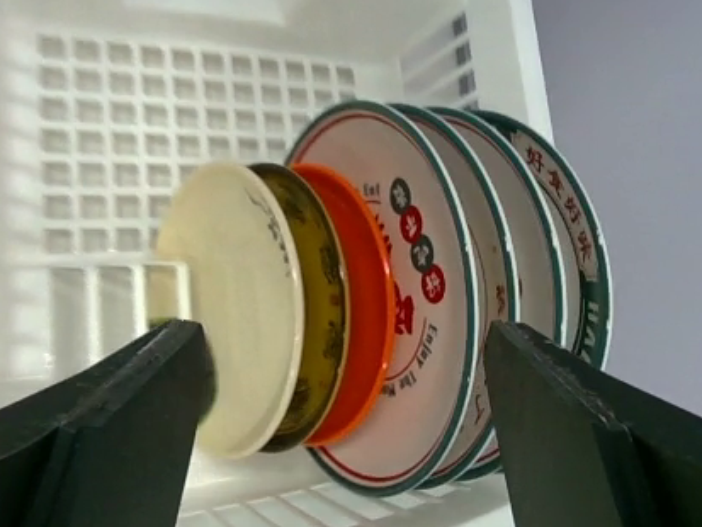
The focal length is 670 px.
If the hand keeps moving straight where it points, how far until the fingertips are level with the cream plate at (490, 235)? I need it in inches. Just the number.
4.1
does the white plastic slotted dish rack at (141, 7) fall within 19 in of gripper tips
yep
Lateral offset, tool tip to the orange plate at (354, 223)? I need it in inches. Just the number. Count right as positive.
0.2
How far is the orange plate at (354, 223) beyond where the jaws currently end, along the gripper axis? I need it in inches. Just the number.
5.4
